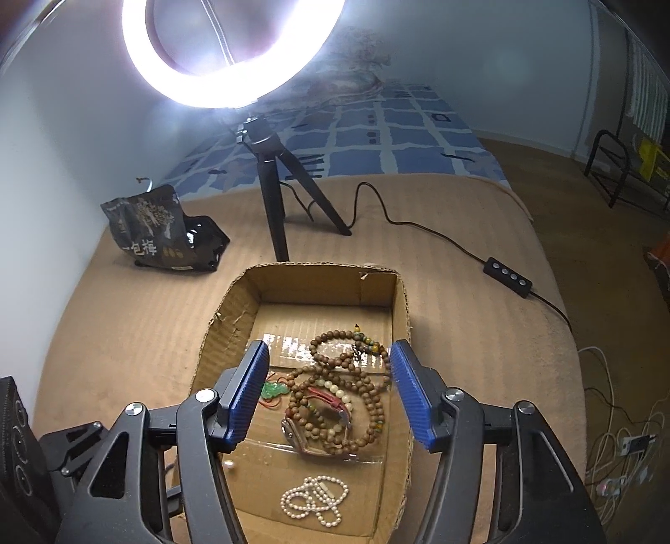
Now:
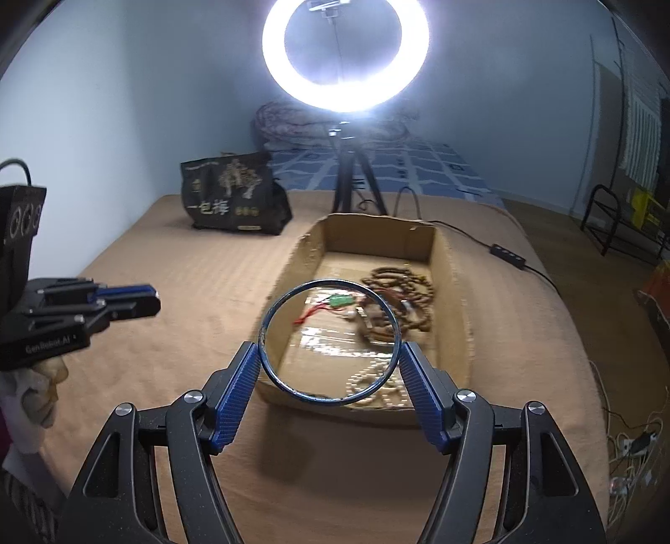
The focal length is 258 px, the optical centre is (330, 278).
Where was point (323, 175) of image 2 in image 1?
hidden
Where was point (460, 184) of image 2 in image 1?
[446, 144]
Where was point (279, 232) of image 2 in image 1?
[214, 268]
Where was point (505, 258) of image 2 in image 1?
[504, 281]
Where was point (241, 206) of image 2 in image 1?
[166, 246]
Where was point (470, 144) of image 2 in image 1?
[455, 84]
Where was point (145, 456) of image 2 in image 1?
on the gripper
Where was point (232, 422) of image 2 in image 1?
on the gripper
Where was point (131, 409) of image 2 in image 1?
on the gripper
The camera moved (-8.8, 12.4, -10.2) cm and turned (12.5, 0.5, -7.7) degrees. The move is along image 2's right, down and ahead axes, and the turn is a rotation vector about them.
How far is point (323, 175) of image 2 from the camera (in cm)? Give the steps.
In image 1: hidden, so can't triangulate
Depth ≈ 75.4 cm
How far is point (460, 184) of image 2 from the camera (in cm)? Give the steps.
In image 1: (446, 144)
Lens distortion: too large to triangulate
Depth ≈ 70.1 cm
